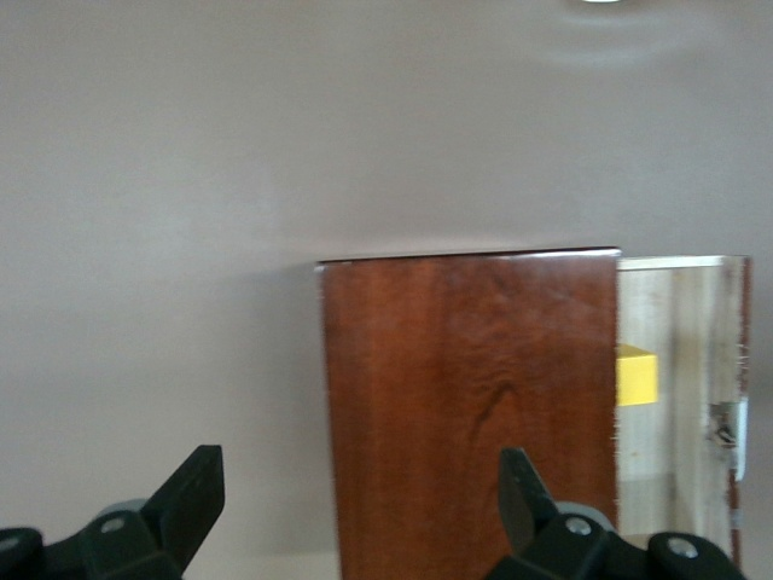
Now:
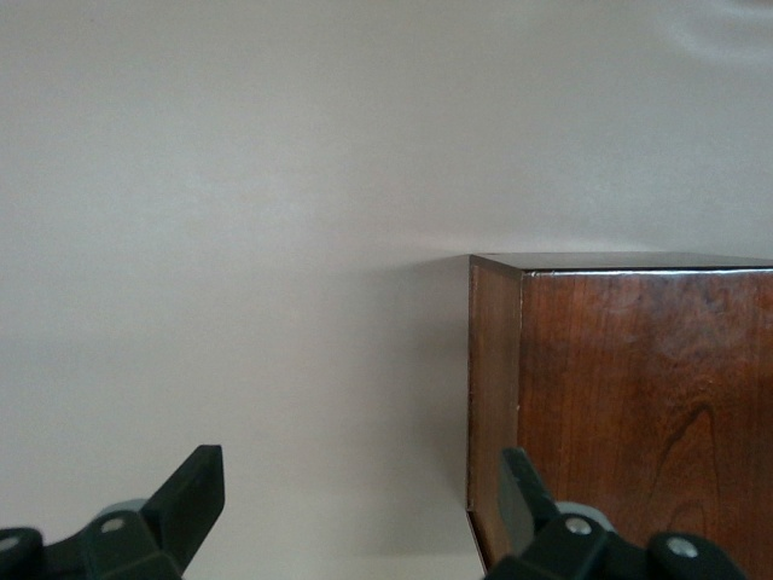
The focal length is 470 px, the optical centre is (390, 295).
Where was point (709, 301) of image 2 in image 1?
[501, 284]
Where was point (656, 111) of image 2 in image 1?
[508, 114]
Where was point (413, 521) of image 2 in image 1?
[303, 519]
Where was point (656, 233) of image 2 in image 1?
[519, 229]
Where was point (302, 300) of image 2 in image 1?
[182, 306]
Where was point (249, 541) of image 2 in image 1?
hidden
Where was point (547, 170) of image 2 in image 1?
[408, 174]
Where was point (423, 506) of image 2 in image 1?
[312, 504]
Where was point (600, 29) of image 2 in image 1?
[448, 40]
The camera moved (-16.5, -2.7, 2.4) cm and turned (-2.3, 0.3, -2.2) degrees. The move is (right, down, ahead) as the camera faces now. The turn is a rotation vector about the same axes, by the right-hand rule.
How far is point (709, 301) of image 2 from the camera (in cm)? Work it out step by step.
Same point in image 1: (501, 284)
Lens distortion: small
Without the rotation = (501, 284) rotated by (2.3, -0.3, 2.2) degrees = (499, 269)
Shift in x = 499 - 709 = -210 px
Pixels from centre = 499 - 390 = 109 px
Depth = (focal length * move right - pixels from centre * move ahead) / shift = (470 * (-16.5) - 109 * 2.4) / (-210) = (-7755 - 261.6) / (-210) = -8016.6 / (-210) = 38.2 cm
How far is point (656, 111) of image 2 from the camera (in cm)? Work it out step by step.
Same point in image 1: (508, 114)
Lens distortion: small
Without the rotation = (508, 114) rotated by (2.3, -0.3, 2.2) degrees = (515, 97)
Shift in x = 515 - 656 = -141 px
Pixels from centre = 515 - 390 = 125 px
Depth = (focal length * move right - pixels from centre * move ahead) / shift = (470 * (-16.5) - 125 * 2.4) / (-141) = (-7755 - 300) / (-141) = -8055 / (-141) = 57.1 cm
